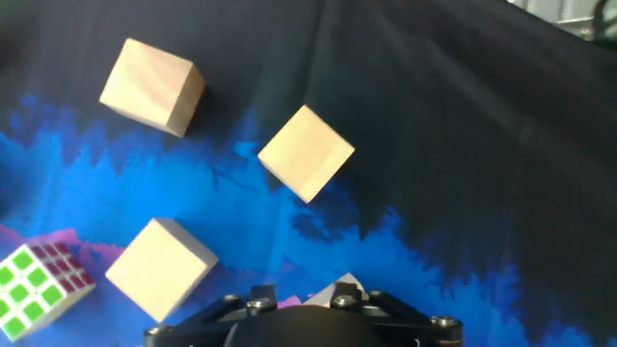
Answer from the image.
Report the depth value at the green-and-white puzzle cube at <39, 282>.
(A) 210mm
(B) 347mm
(B)
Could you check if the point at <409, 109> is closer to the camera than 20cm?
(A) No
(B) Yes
(A)
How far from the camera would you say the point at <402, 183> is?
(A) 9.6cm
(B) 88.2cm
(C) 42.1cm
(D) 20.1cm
(C)
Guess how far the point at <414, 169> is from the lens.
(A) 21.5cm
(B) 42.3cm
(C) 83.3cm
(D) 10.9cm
(B)
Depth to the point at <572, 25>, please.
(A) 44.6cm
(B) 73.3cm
(A)
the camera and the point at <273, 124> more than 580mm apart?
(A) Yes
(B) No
(B)
